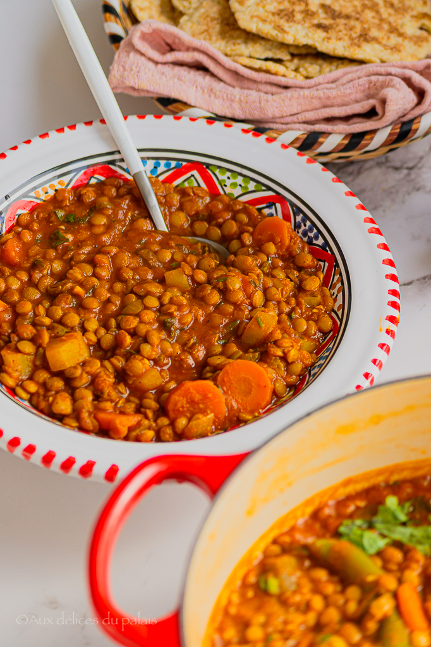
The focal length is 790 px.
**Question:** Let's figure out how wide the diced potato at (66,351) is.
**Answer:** Around 0.6 inches, I'd say.

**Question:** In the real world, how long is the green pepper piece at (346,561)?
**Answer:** It measures roughly 1.1 inches.

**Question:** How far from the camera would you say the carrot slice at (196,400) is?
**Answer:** I'd estimate 15.2 inches.

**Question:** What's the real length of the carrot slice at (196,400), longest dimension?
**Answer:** Around 1.1 inches long.

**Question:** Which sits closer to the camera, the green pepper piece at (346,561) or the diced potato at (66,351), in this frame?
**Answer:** The green pepper piece, by the look of it.

